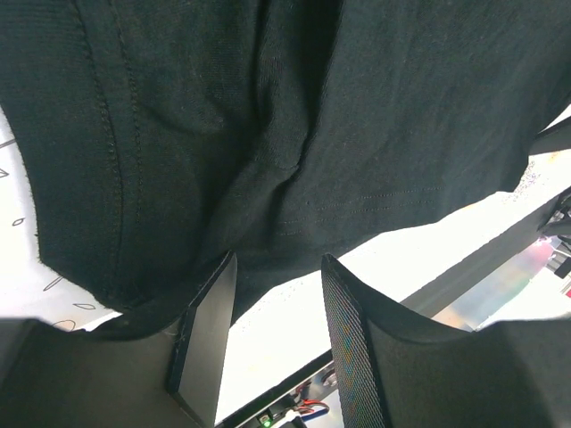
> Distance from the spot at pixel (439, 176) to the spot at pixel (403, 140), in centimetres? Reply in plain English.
Around 3.3 cm.
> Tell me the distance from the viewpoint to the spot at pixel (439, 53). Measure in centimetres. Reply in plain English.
Estimated at 12.5 cm.
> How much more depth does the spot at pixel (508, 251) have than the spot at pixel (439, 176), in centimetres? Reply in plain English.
34.7 cm more distance.
